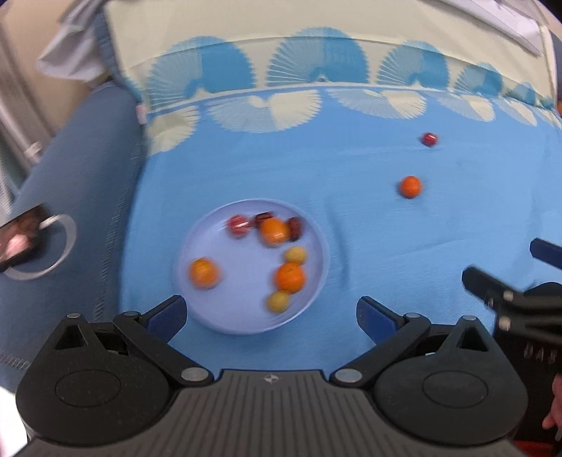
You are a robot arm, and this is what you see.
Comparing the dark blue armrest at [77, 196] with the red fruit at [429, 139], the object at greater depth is the red fruit.
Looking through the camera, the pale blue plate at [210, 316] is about 30.9 centimetres away.
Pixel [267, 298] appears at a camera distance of 31.1 centimetres.
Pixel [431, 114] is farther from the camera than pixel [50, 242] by 30.0 centimetres.
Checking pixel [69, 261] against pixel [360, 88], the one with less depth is pixel [69, 261].
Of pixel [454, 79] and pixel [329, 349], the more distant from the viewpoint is pixel [454, 79].
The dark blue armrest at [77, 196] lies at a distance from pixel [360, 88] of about 69.2 centimetres.
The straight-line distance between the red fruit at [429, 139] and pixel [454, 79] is 40.8 centimetres.
